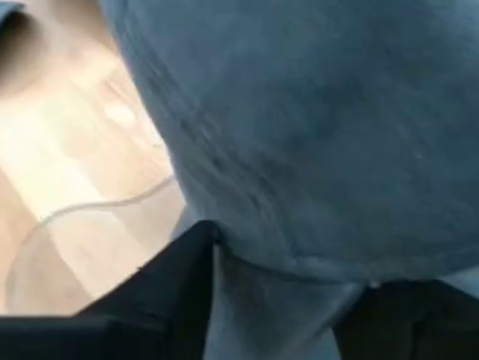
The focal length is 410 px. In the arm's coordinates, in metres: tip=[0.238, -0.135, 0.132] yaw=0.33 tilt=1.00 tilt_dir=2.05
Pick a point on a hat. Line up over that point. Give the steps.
Hat: pixel (381, 161)
Going straight down, the gripper lands at: (262, 234)
Error right in the picture ≈ 0.027 m
Error up in the picture ≈ -0.004 m
Picture right, in the arm's axes = (cos(yaw), sin(yaw)) = (cos(0.33), sin(0.33)) = (0.946, 0.324)
Picture up, in the arm's axes = (-sin(yaw), cos(yaw)) = (-0.324, 0.946)
Move = error right × picture right + error up × picture up = 0.027 × (0.946, 0.324) + (-0.004) × (-0.324, 0.946) = (0.027, 0.005) m
Goal = tip + move = (0.238, -0.135) + (0.027, 0.005) = (0.265, -0.130) m
Length of the move = √(0.027² + 0.005²) = 0.027 m
Lined up before the move (within 0.02 m)? 0.027 ≥ 0.02, so no
